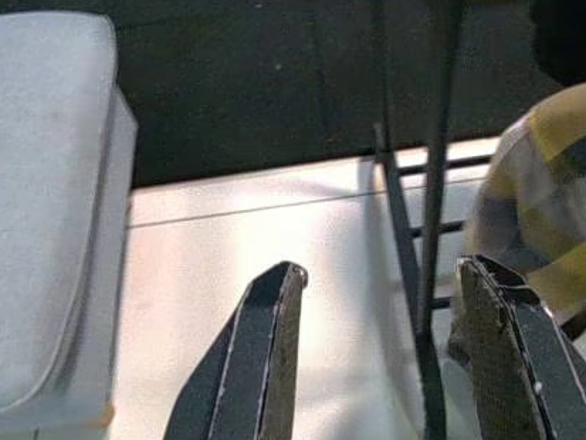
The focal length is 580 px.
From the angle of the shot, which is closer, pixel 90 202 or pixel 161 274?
pixel 90 202

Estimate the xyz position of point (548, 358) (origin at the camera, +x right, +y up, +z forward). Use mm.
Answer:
(35, -19, 76)

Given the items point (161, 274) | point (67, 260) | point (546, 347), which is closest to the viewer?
point (546, 347)

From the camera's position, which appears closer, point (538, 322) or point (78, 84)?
point (538, 322)

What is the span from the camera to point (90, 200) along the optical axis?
2.156 ft

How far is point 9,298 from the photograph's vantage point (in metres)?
0.554

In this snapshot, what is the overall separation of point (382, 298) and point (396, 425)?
7.14 inches

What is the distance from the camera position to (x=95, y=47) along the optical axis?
2.515 feet

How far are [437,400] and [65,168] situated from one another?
501 mm

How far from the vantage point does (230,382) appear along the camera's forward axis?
78mm

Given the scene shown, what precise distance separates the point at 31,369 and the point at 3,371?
22 mm

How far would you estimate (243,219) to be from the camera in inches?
37.71

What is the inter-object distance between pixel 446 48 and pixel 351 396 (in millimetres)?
555

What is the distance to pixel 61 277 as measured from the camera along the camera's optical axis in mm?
586

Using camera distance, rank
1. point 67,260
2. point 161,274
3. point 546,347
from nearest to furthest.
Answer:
point 546,347 → point 67,260 → point 161,274

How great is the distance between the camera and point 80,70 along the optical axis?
73.6 centimetres

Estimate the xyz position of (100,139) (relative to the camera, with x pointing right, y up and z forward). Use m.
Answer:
(-0.225, 0.094, 0.712)

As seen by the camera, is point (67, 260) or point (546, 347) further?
point (67, 260)

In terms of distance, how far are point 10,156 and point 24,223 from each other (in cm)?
9.3

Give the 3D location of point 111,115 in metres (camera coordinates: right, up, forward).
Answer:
(-0.234, 0.136, 0.786)

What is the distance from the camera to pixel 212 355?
0.277ft

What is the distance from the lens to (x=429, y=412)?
69.4 cm

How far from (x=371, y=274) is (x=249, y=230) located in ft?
0.691
